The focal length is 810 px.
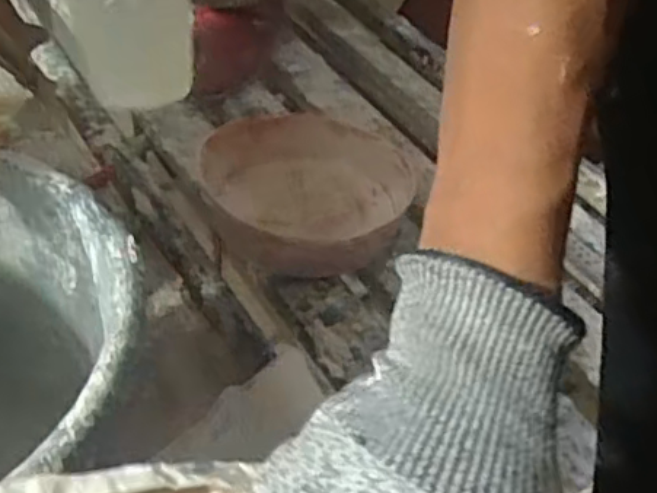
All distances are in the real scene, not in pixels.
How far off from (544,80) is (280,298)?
492 mm

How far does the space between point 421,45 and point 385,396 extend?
34.60 inches

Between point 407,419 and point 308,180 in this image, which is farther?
point 308,180

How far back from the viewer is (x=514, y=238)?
0.291 meters

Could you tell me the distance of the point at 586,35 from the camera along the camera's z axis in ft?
1.001

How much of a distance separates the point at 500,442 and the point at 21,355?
0.446 meters

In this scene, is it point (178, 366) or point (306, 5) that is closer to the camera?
point (178, 366)

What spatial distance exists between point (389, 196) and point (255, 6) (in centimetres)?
32.5

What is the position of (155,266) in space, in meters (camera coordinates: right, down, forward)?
(-0.160, 0.018, 0.746)

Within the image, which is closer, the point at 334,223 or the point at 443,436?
the point at 443,436

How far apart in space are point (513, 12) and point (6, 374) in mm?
477

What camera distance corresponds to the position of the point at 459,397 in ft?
0.913

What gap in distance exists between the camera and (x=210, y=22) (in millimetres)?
980

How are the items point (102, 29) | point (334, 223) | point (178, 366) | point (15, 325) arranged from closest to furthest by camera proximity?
point (102, 29), point (15, 325), point (178, 366), point (334, 223)

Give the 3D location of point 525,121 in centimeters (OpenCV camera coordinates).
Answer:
(7.2, -4.6, 30.0)

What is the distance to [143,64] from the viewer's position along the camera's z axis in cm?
53.1

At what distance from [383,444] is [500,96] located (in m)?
0.133

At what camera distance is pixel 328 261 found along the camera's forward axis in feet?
2.523

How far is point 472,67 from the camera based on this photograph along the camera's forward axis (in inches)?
12.42

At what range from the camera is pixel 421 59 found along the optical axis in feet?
3.576

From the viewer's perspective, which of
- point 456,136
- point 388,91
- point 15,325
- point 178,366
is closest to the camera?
point 456,136

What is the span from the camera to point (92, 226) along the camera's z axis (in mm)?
483

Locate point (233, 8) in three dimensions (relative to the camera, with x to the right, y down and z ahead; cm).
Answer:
(-11.7, -29.5, 98.5)
